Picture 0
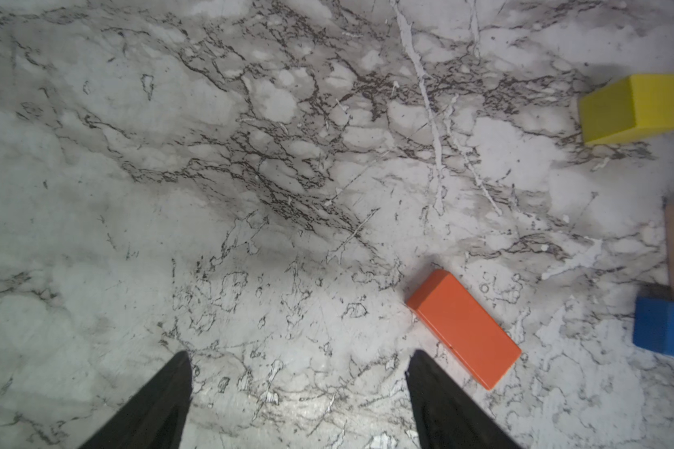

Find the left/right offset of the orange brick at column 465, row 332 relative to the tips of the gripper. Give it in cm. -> 9.8 cm right
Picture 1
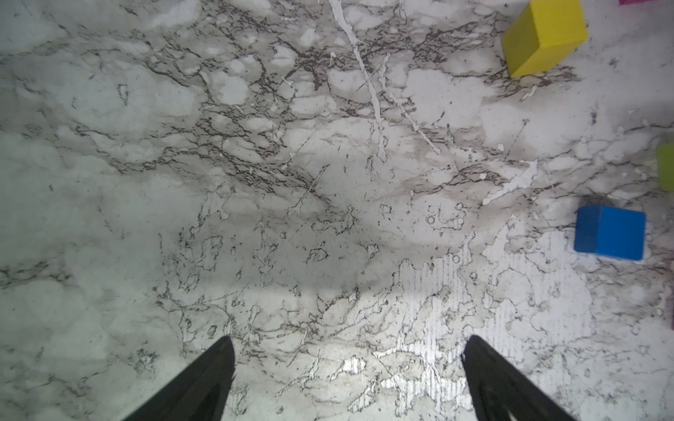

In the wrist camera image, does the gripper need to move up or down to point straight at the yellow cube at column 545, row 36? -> up
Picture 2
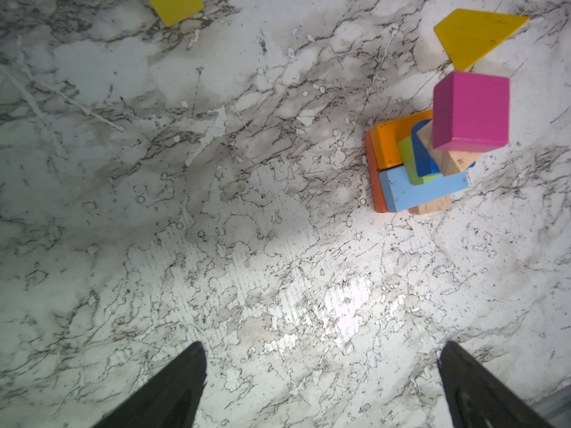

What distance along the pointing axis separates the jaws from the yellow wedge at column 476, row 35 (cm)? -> 15.0 cm
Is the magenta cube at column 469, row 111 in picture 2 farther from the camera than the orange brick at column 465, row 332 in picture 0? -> no
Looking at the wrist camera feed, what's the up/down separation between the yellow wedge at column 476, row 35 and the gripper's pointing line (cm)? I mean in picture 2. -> 12.2 cm up
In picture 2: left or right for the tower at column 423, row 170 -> right
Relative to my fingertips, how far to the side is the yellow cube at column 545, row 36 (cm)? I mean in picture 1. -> 12.4 cm right
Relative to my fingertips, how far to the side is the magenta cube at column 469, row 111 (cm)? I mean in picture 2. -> 6.9 cm right
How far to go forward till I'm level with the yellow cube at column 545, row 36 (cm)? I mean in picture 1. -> 11.3 cm
